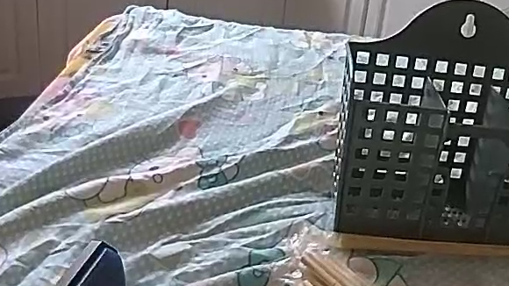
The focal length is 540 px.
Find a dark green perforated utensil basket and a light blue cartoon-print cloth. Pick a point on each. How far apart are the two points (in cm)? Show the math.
Dark green perforated utensil basket: at (461, 142), depth ≈ 36.4 cm
Light blue cartoon-print cloth: at (127, 212), depth ≈ 35.9 cm
Gap in the image plane ≈ 23.9 cm
Depth gap = 36.4 - 35.9 = 0.5 cm
Distance = √(gap in the image plane² + depth gap²) = √(23.9² + 0.5²) = 23.9 cm
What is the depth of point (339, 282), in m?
0.319
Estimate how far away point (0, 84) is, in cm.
140.6
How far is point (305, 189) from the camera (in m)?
0.426
